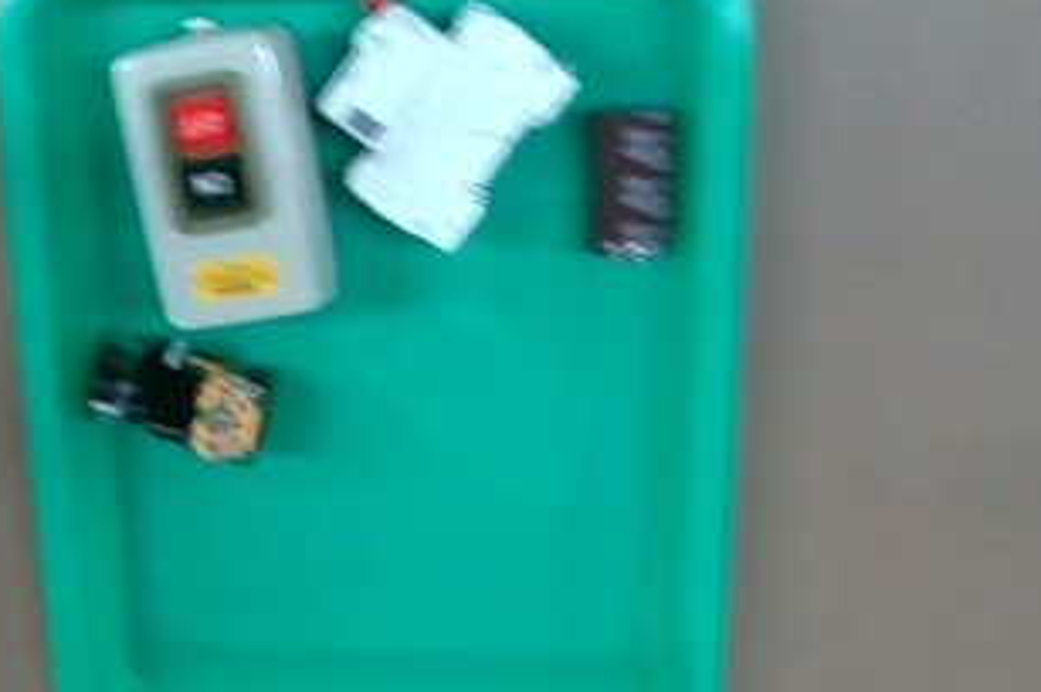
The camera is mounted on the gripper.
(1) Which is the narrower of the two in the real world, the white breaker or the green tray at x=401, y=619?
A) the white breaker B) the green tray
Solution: A
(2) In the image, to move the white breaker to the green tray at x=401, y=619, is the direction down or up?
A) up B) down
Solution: B
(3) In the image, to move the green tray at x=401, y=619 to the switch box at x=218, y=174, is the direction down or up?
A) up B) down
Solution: A
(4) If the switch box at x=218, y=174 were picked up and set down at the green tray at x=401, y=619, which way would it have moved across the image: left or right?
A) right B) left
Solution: A
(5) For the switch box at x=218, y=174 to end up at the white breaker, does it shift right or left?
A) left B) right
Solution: B
